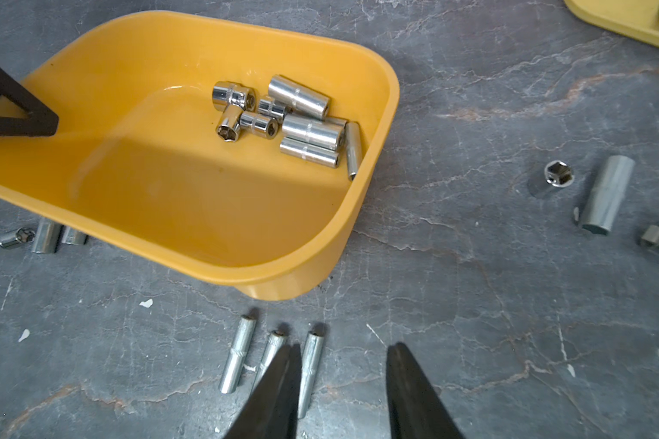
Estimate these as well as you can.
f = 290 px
Report the distance the thin socket seen at (231, 374) lies ahead of the fingertips along the gripper's heading. Roughly is fine. Spell it out.
Answer:
sixty-two millimetres
Up or down, going by the wrist camera, to point the end effector at the thin socket seen at (231, 374)?
Answer:
down
Lateral shift needed to align the end effector with the thin socket seen at (231, 374)? Roughly is fine. Spell it out.
Answer:
left seventy-six millimetres
